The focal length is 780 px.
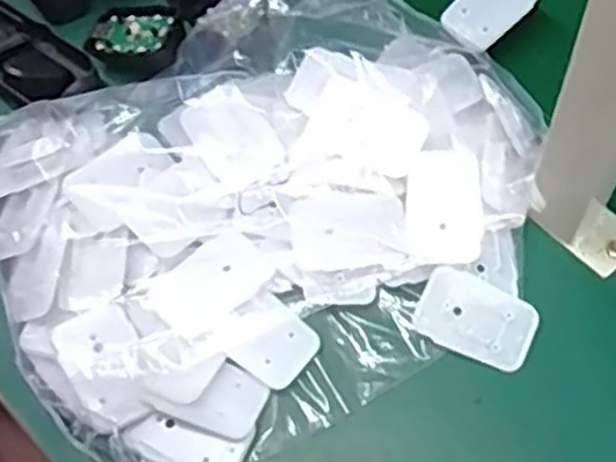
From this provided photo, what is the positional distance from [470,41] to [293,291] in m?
0.22

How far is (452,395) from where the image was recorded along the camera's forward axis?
44.3 cm

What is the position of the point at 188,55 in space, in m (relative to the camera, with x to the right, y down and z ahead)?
(-0.079, -0.117, 0.535)

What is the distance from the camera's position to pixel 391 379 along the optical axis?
45.2 cm

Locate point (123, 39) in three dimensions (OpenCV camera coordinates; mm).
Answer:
(-126, -131, 555)

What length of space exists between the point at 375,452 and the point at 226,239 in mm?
151

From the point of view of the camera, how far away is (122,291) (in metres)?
0.47

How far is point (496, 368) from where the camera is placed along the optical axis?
1.460 feet

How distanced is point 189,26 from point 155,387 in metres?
0.24

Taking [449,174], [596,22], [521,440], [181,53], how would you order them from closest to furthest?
1. [596,22]
2. [521,440]
3. [449,174]
4. [181,53]

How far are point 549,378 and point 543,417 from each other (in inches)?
0.93

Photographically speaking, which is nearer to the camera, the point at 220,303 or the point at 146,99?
the point at 220,303

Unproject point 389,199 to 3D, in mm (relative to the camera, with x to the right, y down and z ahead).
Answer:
(50, -19, 476)

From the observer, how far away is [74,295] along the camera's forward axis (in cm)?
46.9

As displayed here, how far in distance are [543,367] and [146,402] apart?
225mm

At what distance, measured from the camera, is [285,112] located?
0.50 m

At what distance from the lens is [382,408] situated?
0.45 m

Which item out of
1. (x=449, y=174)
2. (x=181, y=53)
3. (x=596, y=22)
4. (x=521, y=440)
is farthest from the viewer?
(x=181, y=53)

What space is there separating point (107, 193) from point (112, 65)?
0.414 ft

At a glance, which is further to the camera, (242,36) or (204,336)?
(242,36)

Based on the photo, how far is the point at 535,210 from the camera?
46.9 centimetres

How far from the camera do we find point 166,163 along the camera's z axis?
1.626 ft
